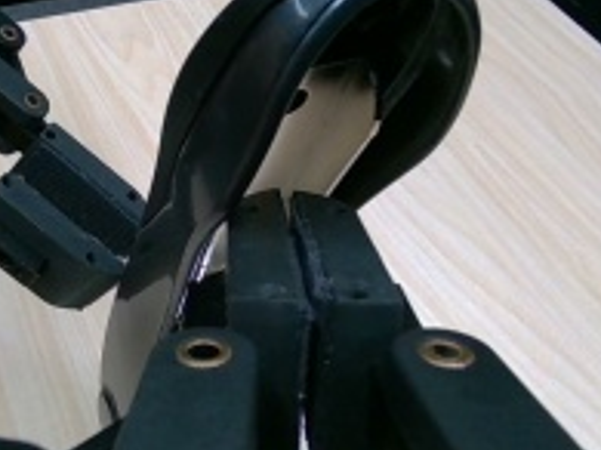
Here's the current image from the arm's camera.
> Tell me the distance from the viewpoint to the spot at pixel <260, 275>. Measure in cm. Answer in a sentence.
The photo places the spot at pixel <260, 275> at a depth of 8.2 cm.
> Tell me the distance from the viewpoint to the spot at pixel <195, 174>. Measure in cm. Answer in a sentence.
The photo places the spot at pixel <195, 174> at a depth of 8.9 cm.
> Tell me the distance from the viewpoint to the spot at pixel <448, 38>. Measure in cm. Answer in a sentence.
The photo places the spot at pixel <448, 38> at a depth of 9.6 cm.
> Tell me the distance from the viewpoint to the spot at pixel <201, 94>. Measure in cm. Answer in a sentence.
The photo places the spot at pixel <201, 94> at a depth of 8.6 cm.
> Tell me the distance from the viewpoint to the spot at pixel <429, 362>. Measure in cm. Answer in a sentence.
The photo places the spot at pixel <429, 362> at a depth of 7.2 cm.
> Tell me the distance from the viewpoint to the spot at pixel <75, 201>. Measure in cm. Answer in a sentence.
The photo places the spot at pixel <75, 201> at a depth of 18.1 cm.
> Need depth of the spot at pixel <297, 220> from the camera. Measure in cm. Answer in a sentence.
The spot at pixel <297, 220> appears at a camera distance of 10.0 cm.
